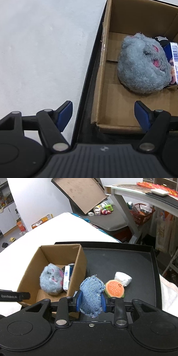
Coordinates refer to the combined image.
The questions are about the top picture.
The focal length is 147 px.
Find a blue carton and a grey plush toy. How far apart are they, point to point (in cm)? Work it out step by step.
Blue carton: at (177, 63), depth ≈ 21.2 cm
Grey plush toy: at (141, 65), depth ≈ 19.4 cm
Gap in the image plane ≈ 6.5 cm
Depth gap = 21.2 − 19.4 = 1.8 cm
Distance = √(gap in the image plane² + depth gap²) = √(6.5² + 1.8²) = 6.7 cm
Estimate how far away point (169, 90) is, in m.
0.241
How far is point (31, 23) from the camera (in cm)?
31.4
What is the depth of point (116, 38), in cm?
28.4
